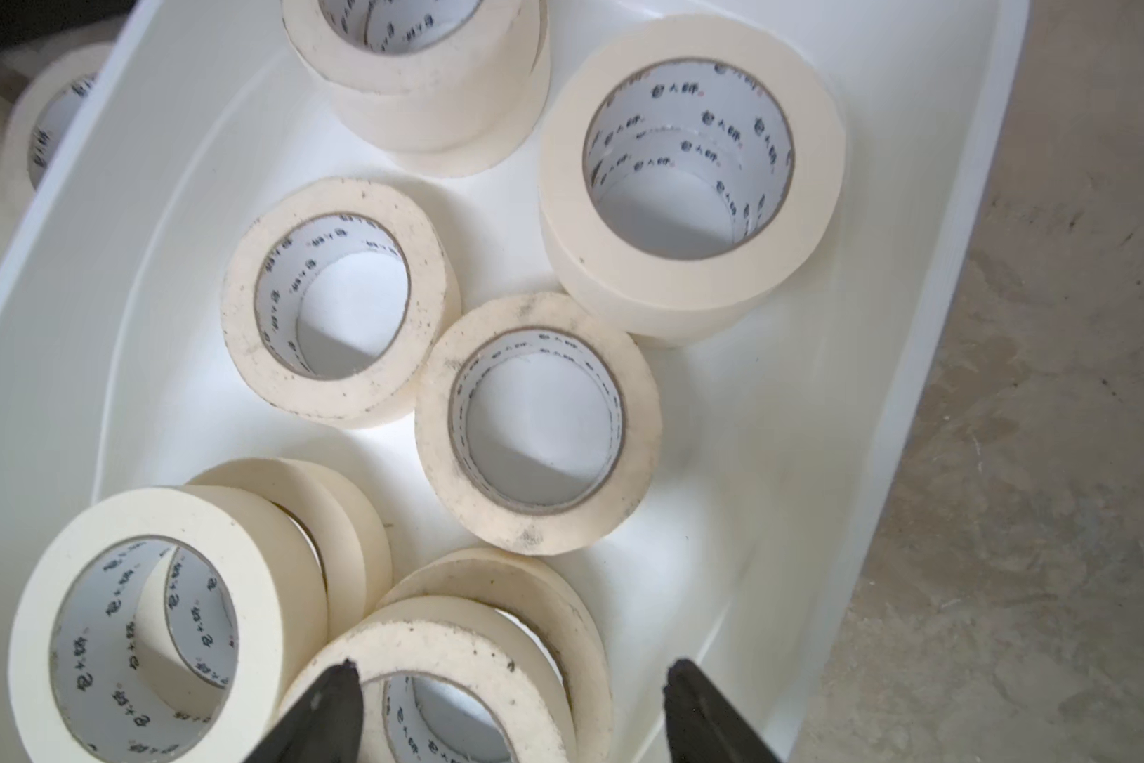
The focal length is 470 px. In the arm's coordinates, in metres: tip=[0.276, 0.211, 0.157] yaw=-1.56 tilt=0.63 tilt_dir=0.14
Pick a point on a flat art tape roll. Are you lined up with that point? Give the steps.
Flat art tape roll: at (463, 642)
Spot straight below the gripper: (531, 590)
Error right in the image ≈ -0.023 m
Error up in the image ≈ -0.012 m
Image right, in the arm's axes = (cos(yaw), sin(yaw)) = (cos(-1.56), sin(-1.56)) = (0.011, -1.000)
Image up, in the arm's axes = (-sin(yaw), cos(yaw)) = (1.000, 0.011)
Move = error right × image right + error up × image up = -0.023 × (0.011, -1.000) + (-0.012) × (1.000, 0.011) = (-0.012, 0.023) m
Target = tip + move = (0.276, 0.211) + (-0.012, 0.023) = (0.264, 0.234) m
Distance to move = √((-0.012)² + 0.023²) = 0.026 m
Lined up (within 0.02 m)? 0.026 ≥ 0.02, so no
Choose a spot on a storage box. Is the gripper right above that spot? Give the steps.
Storage box: at (54, 328)
Spot straight below the gripper: (531, 590)
Error right in the image ≈ -0.210 m
Error up in the image ≈ 0.103 m
Image right, in the arm's axes = (cos(yaw), sin(yaw)) = (cos(-1.56), sin(-1.56)) = (0.011, -1.000)
Image up, in the arm's axes = (-sin(yaw), cos(yaw)) = (1.000, 0.011)
Move = error right × image right + error up × image up = -0.210 × (0.011, -1.000) + 0.103 × (1.000, 0.011) = (0.101, 0.211) m
Target = tip + move = (0.276, 0.211) + (0.101, 0.211) = (0.377, 0.422) m
Distance to move = √(0.101² + 0.211²) = 0.234 m
Lined up (within 0.02 m)? 0.234 ≥ 0.02, so no
